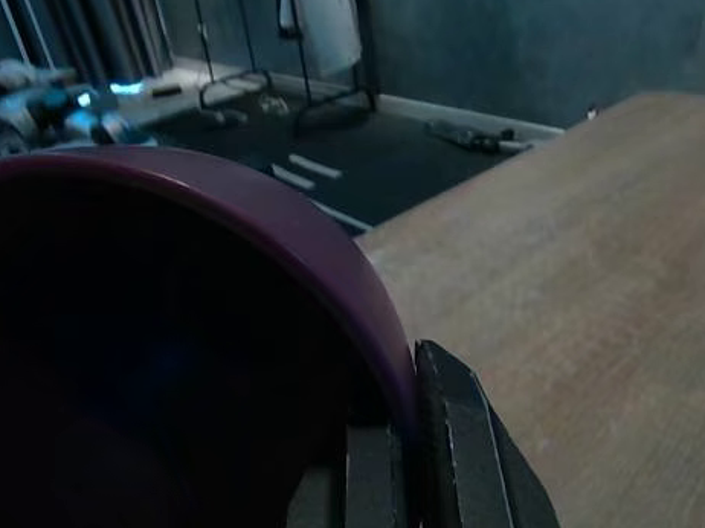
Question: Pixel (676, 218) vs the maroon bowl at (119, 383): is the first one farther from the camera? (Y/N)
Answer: Y.

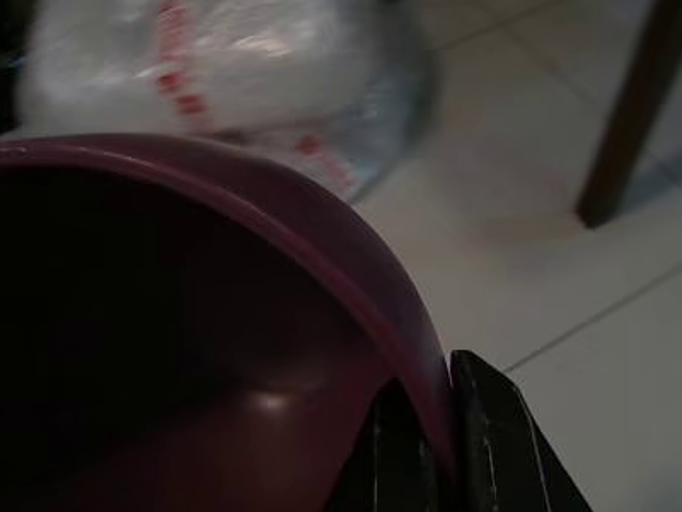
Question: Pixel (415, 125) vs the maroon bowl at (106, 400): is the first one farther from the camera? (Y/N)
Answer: Y.

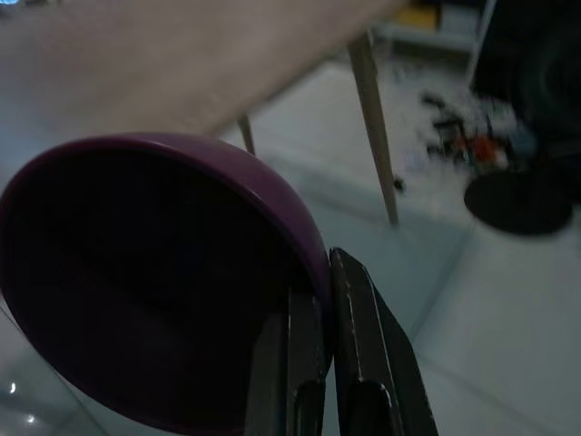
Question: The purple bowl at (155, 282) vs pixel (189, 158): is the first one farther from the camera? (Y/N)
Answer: Y.

